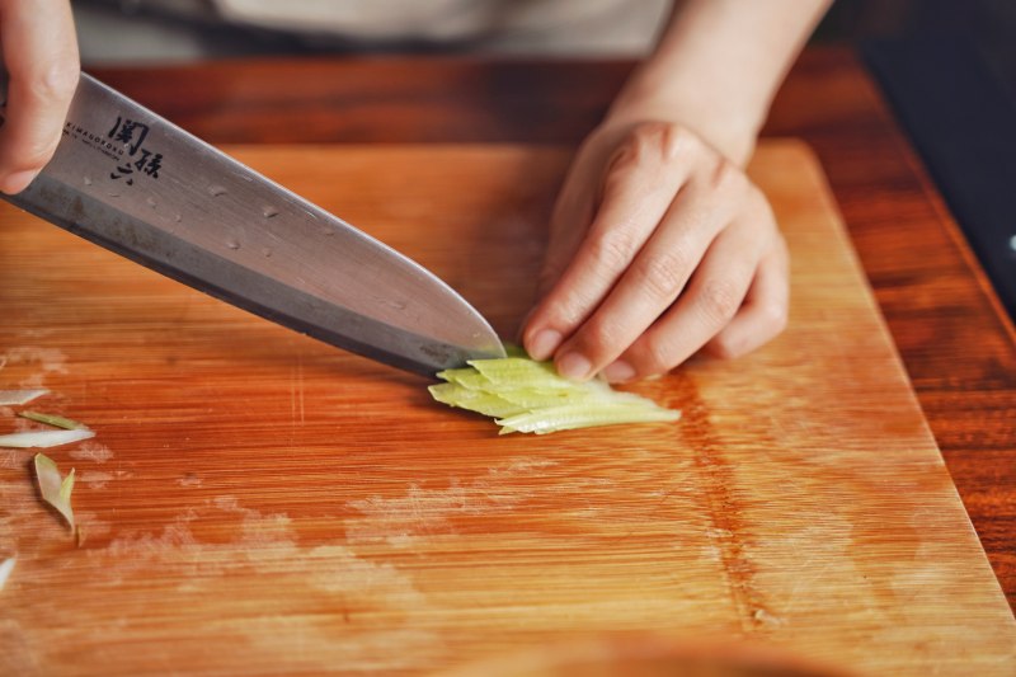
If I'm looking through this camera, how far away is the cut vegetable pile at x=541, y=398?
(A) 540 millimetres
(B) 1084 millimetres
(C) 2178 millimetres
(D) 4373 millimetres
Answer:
A
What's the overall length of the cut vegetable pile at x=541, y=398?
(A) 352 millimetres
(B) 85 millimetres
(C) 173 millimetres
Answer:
B
